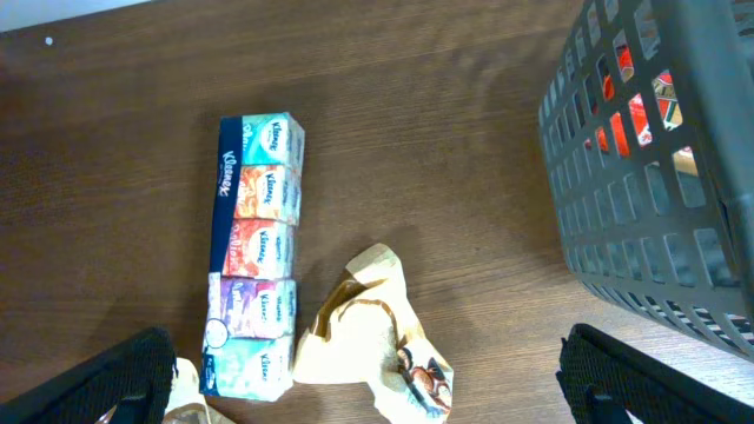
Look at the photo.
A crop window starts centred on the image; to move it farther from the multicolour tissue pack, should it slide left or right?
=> Right
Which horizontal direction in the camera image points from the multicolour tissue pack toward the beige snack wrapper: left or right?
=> Right
